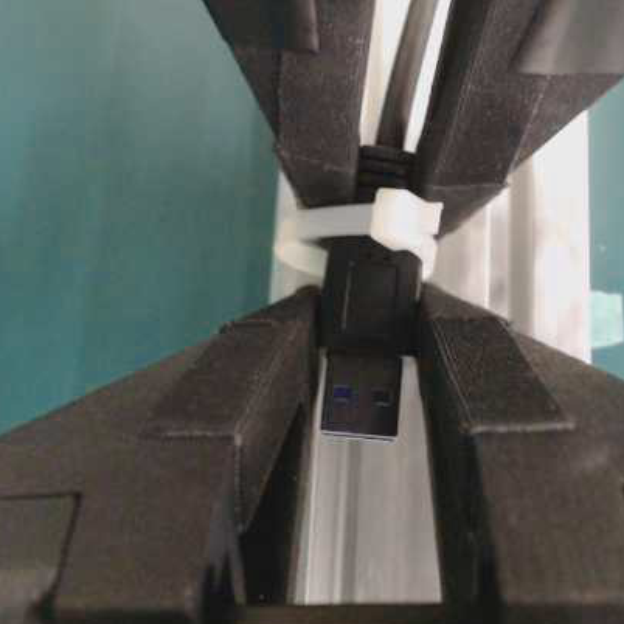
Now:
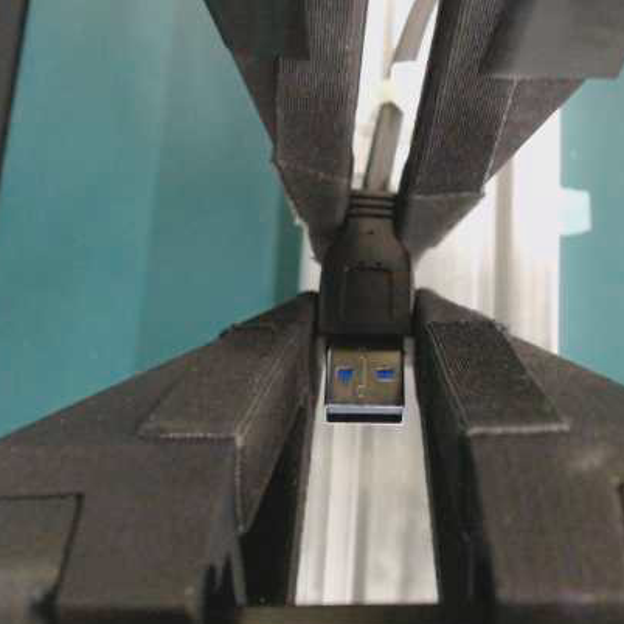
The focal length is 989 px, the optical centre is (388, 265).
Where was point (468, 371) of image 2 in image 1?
on the gripper
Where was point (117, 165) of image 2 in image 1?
[40, 246]
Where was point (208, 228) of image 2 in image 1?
[151, 327]
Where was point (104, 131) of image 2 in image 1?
[25, 203]
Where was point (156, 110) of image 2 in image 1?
[89, 178]
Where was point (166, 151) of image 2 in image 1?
[101, 229]
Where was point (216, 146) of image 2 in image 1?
[163, 223]
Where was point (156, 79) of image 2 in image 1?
[90, 139]
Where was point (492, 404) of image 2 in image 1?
on the gripper
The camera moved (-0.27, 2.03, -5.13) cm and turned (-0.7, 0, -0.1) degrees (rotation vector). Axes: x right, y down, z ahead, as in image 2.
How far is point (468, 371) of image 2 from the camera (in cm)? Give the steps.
In image 1: it moves with the camera, so can't triangulate
Depth ≈ 10.9 cm
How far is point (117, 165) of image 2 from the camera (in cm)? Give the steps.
In image 1: (40, 246)
Lens distortion: small
With the camera's turn undone = (40, 246) rotated by (0.7, 0, 0.1) degrees = (40, 233)
Disparity in x = 40 - 117 = -77 px
Pixels from centre = 40 - 388 = -348 px
Depth = (focal length · move right - pixels from centre · move ahead) / disparity = (989 · (-0.27) - (-348) · (-5.13)) / (-77) = (-267.03 - 1785.24) / (-77) = -2052.27 / (-77) = 26.7 cm
